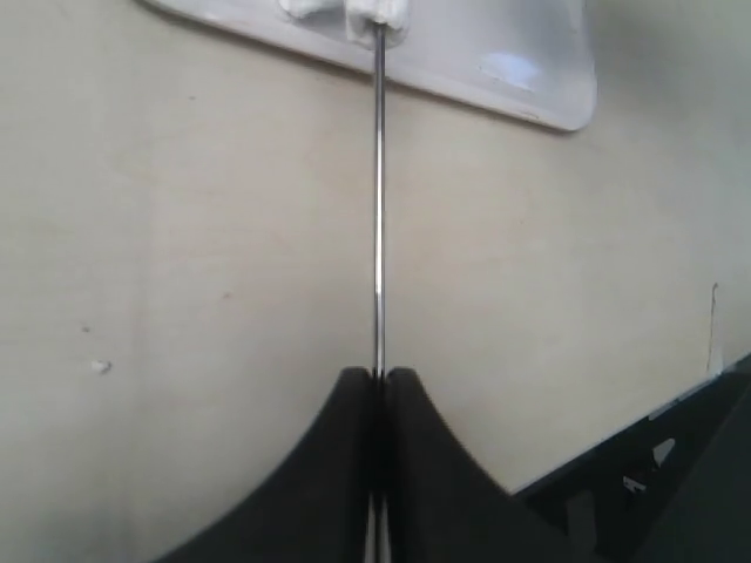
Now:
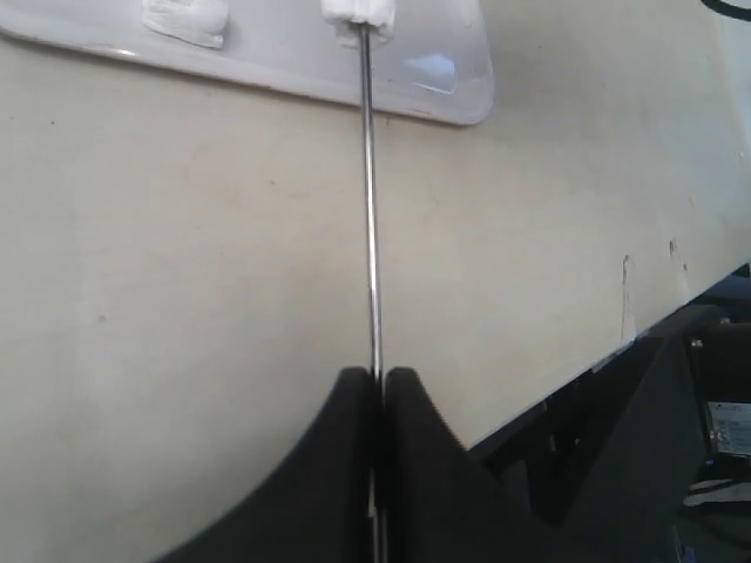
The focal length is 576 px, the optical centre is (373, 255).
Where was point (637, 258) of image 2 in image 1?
[728, 286]
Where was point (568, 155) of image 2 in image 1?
[664, 172]
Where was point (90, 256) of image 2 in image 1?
[214, 231]
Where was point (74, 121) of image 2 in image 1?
[208, 96]
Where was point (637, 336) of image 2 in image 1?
[724, 369]
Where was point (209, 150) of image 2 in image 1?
[326, 136]
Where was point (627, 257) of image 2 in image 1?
[716, 285]
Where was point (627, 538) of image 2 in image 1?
out of view
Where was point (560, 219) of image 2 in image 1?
[654, 238]
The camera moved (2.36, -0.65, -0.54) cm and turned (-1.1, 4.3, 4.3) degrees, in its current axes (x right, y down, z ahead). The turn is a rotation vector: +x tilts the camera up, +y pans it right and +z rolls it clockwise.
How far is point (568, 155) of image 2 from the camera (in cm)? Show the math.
Same point in image 1: (664, 172)
Lens distortion: small
Without the rotation = (664, 172) rotated by (1.1, -4.3, -4.3) degrees = (605, 144)
Disparity in x = 605 − 568 = 37 px
Pixels from centre = 605 − 373 = 232 px
Depth = (focal length × move right − pixels from centre × move ahead) / disparity = (576 × 2.36 − 232 × (-0.54)) / 37 = (1359.36 − (-125.28)) / 37 = 1484.64 / 37 = 40.1 cm
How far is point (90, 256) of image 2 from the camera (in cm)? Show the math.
Same point in image 1: (214, 231)
Lens distortion: small
Without the rotation = (214, 231) rotated by (1.1, -4.3, -4.3) degrees = (164, 233)
Disparity in x = 164 − 90 = 74 px
Pixels from centre = 164 − 373 = -209 px
Depth = (focal length × move right − pixels from centre × move ahead) / disparity = (576 × 2.36 − (-209) × (-0.54)) / 74 = (1359.36 − 112.86) / 74 = 1246.5 / 74 = 16.8 cm
